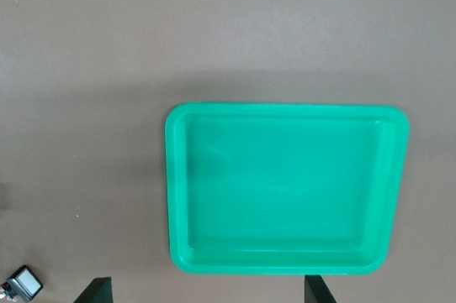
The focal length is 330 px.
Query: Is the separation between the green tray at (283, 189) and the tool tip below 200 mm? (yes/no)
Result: No.
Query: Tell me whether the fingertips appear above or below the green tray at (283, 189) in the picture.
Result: Below.
